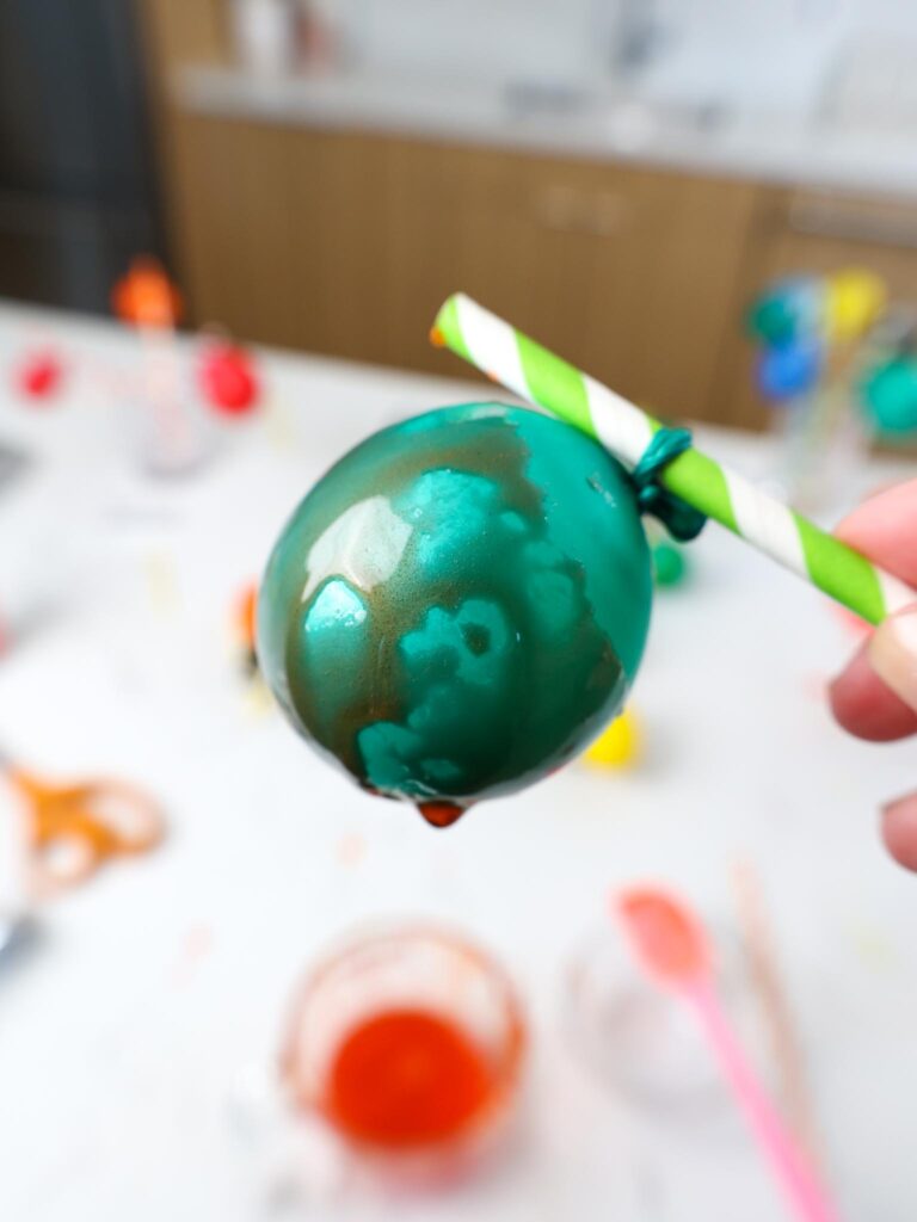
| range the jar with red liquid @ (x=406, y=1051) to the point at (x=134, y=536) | 28.1 centimetres. |
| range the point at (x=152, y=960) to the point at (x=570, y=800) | 15.1 centimetres. |
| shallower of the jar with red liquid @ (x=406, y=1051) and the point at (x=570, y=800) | The jar with red liquid @ (x=406, y=1051). |
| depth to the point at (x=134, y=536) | 65.3 centimetres. |
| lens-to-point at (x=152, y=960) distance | 48.0 centimetres. |
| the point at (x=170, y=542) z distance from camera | 65.1 centimetres. |
